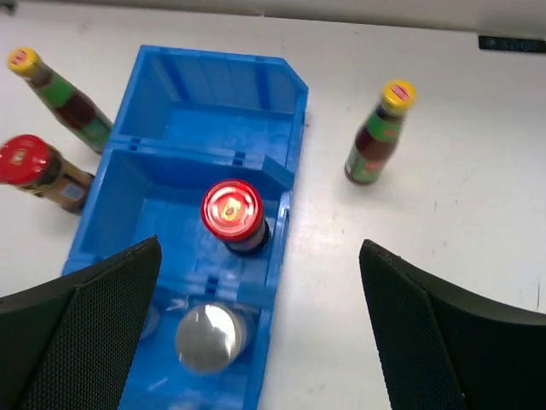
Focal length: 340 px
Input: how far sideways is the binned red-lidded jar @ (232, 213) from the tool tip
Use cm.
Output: 3.7cm left, roughly.
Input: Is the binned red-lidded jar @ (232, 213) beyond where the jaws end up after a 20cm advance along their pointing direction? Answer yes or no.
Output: no
